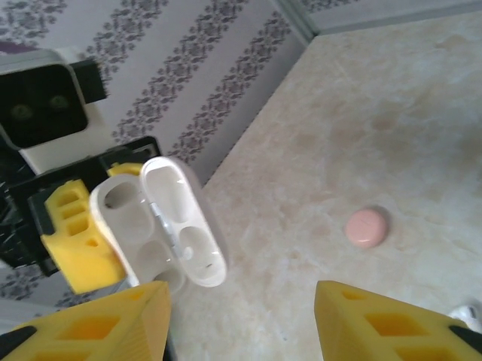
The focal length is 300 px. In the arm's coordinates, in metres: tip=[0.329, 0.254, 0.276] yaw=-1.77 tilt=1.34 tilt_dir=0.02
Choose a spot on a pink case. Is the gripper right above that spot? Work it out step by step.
Pink case: pixel (368, 228)
Where the gripper would land: below the picture
Error right in the picture ≈ -0.018 m
Error up in the picture ≈ 0.171 m
Picture right, in the arm's axes = (cos(yaw), sin(yaw)) = (cos(-1.77), sin(-1.77)) = (-0.198, -0.980)
Picture up, in the arm's axes = (-sin(yaw), cos(yaw)) = (0.980, -0.198)
Move = error right × picture right + error up × picture up = -0.018 × (-0.198, -0.980) + 0.171 × (0.980, -0.198) = (0.171, -0.016) m
Goal = tip + move = (0.329, 0.254) + (0.171, -0.016) = (0.500, 0.238) m
Distance to move = √(0.171² + (-0.016)²) = 0.172 m
Lined up (within 0.02 m)? 0.172 ≥ 0.02, so no
